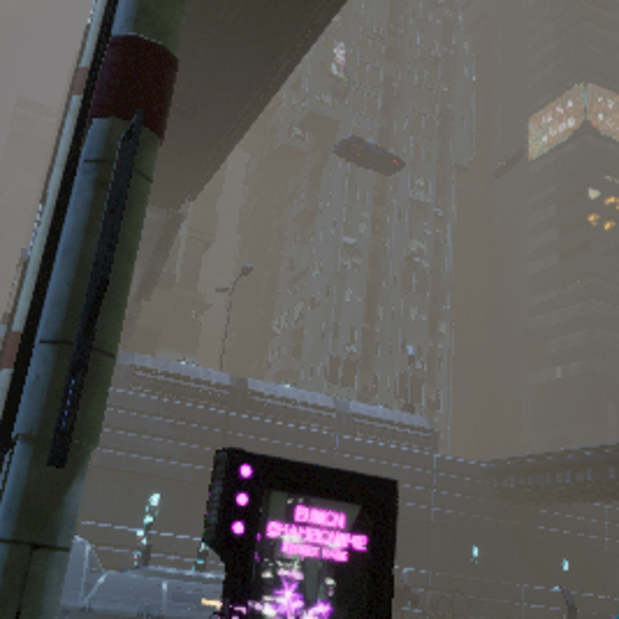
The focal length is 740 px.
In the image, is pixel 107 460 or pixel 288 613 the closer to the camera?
pixel 288 613

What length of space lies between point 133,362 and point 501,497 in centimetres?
2158

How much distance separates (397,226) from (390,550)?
5559cm

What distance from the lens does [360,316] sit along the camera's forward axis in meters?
58.3

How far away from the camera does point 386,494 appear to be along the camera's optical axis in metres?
9.23

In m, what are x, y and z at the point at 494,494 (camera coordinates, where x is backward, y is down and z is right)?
(-42.01, 10.21, 10.11)

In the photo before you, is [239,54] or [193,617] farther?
[239,54]

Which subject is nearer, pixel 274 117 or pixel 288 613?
pixel 288 613

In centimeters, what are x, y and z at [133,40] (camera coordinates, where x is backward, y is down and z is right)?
(-814, -302, -200)

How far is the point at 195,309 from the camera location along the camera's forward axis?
197 ft

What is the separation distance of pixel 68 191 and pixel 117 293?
70.0 inches

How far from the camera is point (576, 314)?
73.6 metres

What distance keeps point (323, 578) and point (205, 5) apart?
18.0 meters

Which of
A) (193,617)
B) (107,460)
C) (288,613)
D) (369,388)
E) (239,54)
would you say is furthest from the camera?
(369,388)

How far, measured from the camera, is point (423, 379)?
59453mm

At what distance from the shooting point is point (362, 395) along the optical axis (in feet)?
191

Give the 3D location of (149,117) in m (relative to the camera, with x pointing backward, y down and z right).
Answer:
(-7.98, -2.11, -1.77)

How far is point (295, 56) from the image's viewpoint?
24.7 meters

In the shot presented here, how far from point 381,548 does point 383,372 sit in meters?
50.9

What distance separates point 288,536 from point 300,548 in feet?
0.63

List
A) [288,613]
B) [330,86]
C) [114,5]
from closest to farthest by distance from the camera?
[288,613], [114,5], [330,86]

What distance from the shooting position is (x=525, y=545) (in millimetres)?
42355

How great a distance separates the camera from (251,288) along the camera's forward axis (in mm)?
73249
